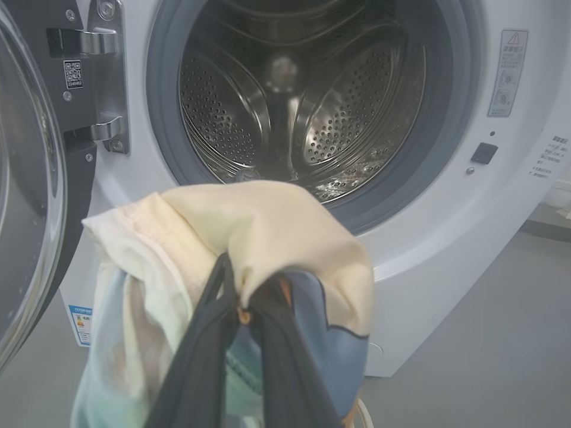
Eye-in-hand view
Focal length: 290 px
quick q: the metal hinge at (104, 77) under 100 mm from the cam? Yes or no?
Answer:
no
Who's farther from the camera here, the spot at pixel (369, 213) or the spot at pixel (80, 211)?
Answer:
spot at pixel (369, 213)
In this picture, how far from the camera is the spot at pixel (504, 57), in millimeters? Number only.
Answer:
273
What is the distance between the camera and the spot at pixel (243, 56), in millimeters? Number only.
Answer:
506
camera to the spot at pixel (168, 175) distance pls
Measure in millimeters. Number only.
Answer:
301
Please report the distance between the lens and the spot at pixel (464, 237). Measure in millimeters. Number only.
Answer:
374
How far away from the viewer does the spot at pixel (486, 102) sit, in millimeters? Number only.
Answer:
296
